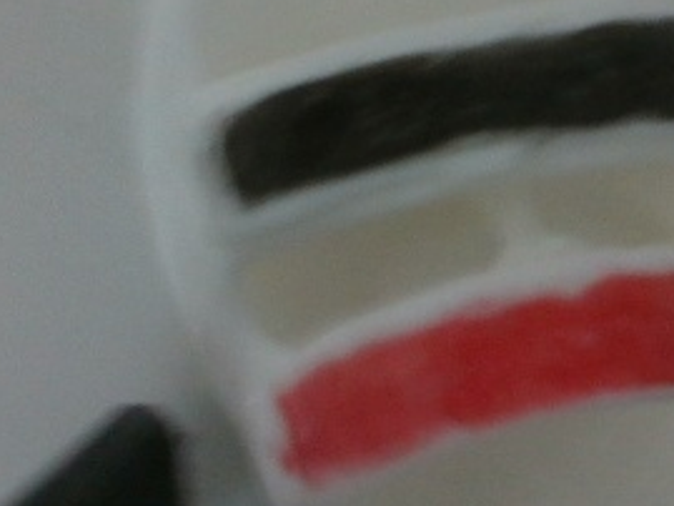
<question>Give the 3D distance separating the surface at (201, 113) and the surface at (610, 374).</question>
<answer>0.046 meters</answer>
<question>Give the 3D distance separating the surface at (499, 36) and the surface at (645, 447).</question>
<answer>0.043 meters</answer>
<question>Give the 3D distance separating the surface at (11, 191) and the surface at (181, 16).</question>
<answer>0.027 meters</answer>
